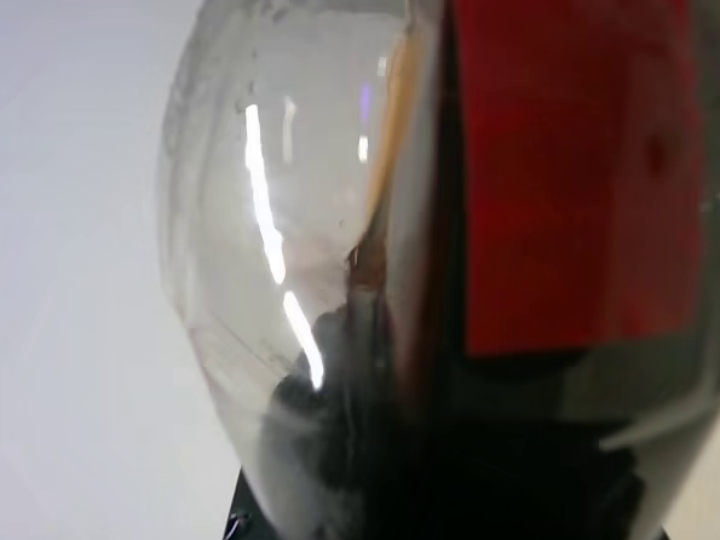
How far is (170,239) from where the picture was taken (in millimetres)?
224

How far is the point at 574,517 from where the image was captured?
0.226 feet

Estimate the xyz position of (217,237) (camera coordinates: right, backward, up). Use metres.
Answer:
(-0.067, -0.227, 0.015)

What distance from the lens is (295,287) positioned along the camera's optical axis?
21.8cm

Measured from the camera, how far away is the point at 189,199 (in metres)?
0.229

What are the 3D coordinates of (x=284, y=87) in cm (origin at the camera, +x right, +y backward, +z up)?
(-3.8, -24.7, 9.4)

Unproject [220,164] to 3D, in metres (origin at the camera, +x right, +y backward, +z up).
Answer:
(-0.067, -0.233, 0.051)

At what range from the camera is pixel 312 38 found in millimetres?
251

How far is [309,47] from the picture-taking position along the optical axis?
0.826 ft

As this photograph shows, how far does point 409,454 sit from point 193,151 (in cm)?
19.5

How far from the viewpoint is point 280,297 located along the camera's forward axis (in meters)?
0.218

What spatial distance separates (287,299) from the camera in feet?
0.713

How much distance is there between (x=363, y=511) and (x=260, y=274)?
0.439ft

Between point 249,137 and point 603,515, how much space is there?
8.45 inches

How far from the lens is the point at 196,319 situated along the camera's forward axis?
0.219 m

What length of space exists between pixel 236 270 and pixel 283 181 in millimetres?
50
